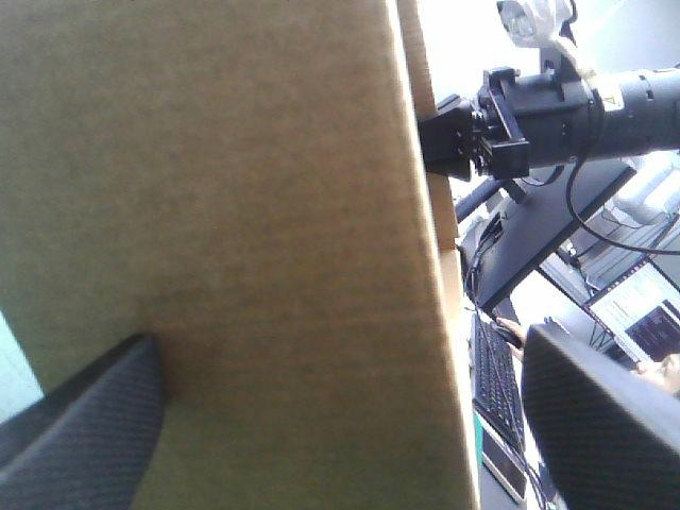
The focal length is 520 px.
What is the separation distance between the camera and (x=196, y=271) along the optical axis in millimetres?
109

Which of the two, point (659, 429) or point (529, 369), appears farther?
point (529, 369)

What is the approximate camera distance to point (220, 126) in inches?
3.90

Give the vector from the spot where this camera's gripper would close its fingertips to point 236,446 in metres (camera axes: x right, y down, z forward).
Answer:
(-0.025, 0.019, 0.002)

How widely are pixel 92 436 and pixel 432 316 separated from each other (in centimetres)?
6.4

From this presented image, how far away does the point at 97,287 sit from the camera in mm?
114

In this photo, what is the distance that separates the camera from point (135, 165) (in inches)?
4.09

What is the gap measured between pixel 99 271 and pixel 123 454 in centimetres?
3.7

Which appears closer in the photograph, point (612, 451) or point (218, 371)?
point (612, 451)

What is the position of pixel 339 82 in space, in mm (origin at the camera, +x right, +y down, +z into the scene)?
(1, -26, 93)

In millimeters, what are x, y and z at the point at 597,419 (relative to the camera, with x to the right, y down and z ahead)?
(44, 32, 89)

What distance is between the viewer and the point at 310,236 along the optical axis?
10.3 cm

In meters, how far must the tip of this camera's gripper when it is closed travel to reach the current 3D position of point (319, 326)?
0.016

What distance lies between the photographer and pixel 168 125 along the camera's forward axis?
100 millimetres

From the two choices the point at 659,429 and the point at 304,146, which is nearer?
the point at 659,429

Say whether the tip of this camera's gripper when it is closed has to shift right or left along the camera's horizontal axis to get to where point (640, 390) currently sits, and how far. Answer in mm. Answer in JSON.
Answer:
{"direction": "right", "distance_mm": 49}

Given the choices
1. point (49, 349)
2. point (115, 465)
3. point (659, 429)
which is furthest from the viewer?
point (49, 349)

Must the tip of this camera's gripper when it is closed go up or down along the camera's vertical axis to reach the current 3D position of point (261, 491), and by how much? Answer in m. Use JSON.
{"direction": "down", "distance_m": 0.031}

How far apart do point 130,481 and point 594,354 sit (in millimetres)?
91

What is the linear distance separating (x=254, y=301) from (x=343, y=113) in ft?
0.142

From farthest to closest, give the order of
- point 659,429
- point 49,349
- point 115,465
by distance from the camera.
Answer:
point 49,349 → point 115,465 → point 659,429

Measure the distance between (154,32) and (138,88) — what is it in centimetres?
1.1

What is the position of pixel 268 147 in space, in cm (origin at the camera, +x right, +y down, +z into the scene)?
(-1.3, -1.5, 9.9)

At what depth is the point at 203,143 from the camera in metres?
0.101

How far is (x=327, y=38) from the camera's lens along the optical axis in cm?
9.1

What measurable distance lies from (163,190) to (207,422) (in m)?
0.055

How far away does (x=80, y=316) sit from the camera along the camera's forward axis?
0.384ft
